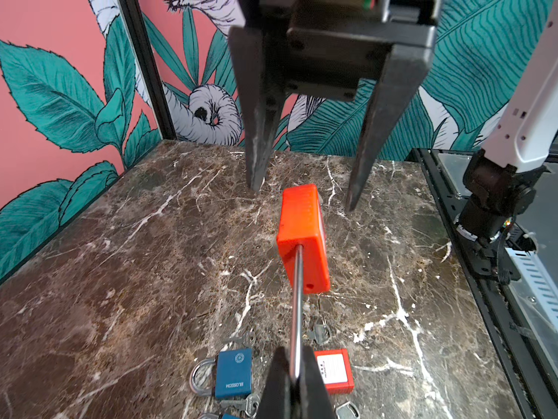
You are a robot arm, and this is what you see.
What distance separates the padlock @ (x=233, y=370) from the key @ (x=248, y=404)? About 3.6 centimeters.
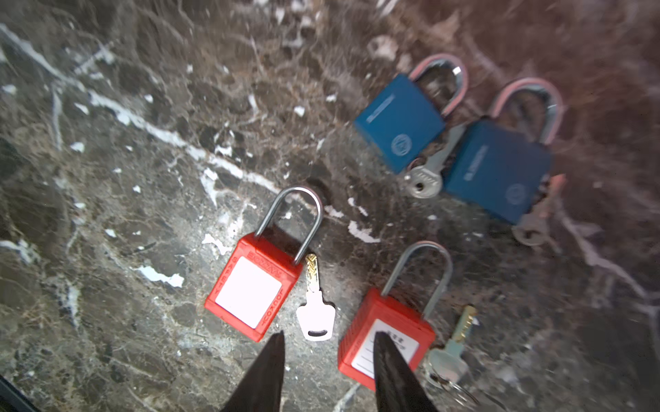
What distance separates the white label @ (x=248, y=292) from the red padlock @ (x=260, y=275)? About 1.2 centimeters.
